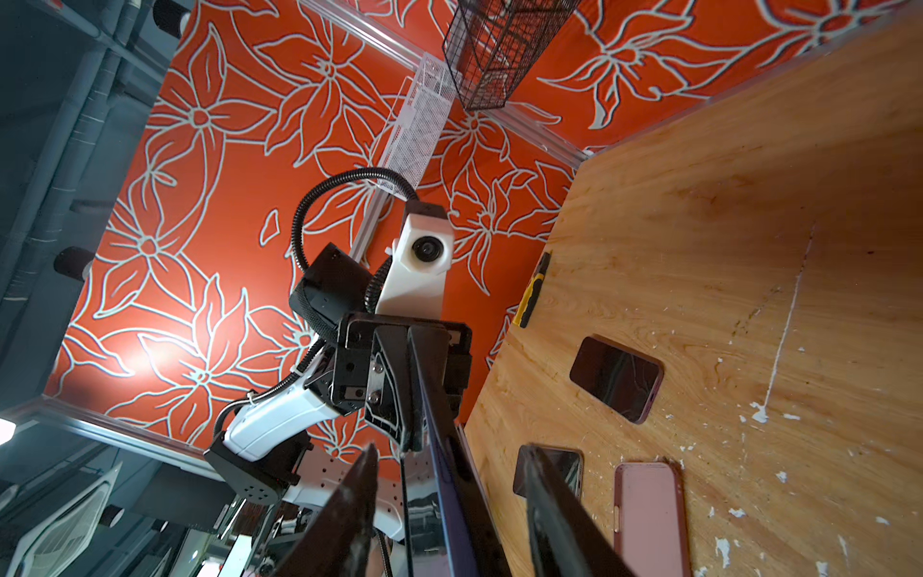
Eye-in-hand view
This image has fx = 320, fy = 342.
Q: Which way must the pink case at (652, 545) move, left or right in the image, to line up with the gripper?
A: Left.
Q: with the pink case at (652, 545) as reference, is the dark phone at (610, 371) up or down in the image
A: Up.
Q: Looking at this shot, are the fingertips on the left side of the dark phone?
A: Yep.
